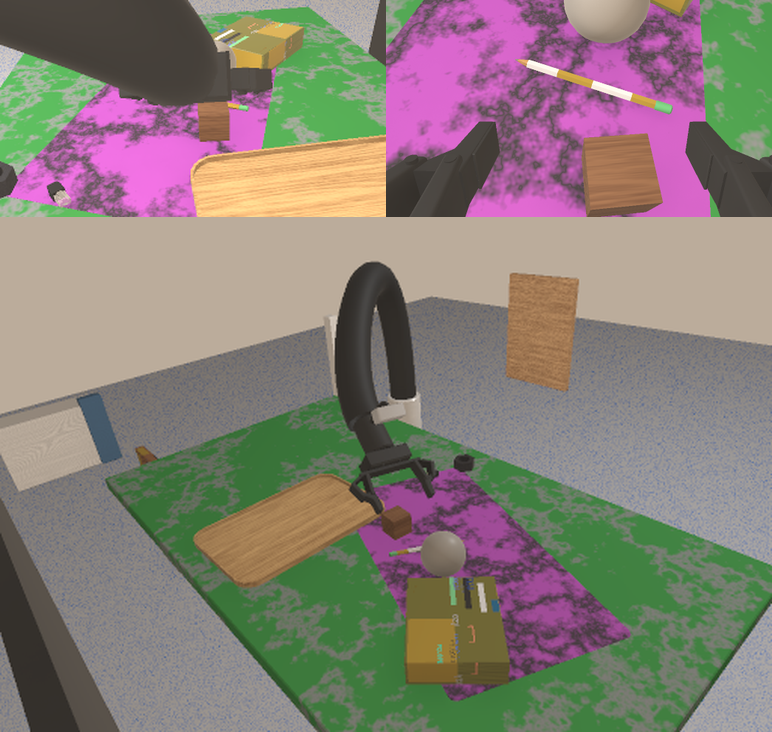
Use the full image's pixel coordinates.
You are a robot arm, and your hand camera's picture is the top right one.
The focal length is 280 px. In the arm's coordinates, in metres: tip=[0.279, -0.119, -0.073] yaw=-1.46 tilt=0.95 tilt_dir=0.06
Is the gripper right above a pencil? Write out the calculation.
Pencil: pixel (598, 85)
Going straight down, the gripper lands at: (590, 149)
Gap right in the picture ≈ 0.009 m
Gap up in the picture ≈ 0.059 m
Picture right, in the arm's axes = (cos(yaw), sin(yaw)) = (cos(-1.46), sin(-1.46)) = (0.111, -0.994)
Picture up, in the arm's axes = (-sin(yaw), cos(yaw)) = (0.994, 0.111)
Move = gap right * picture right + gap up * picture up = 0.009 * (0.111, -0.994) + 0.059 * (0.994, 0.111) = (0.060, -0.002) m
Goal = tip + move = (0.279, -0.119) + (0.060, -0.002) = (0.339, -0.121) m
Length of the move = sqrt(0.060^2 + (-0.002)^2) = 0.060 m
Lined up (within 0.02 m)? 0.060 >= 0.02, so no
